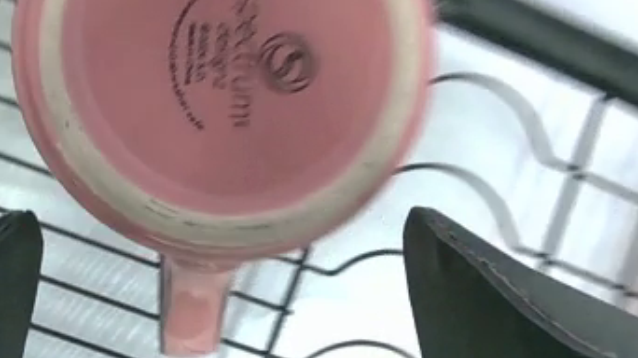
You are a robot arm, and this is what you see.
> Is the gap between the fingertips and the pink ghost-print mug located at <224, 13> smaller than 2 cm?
no
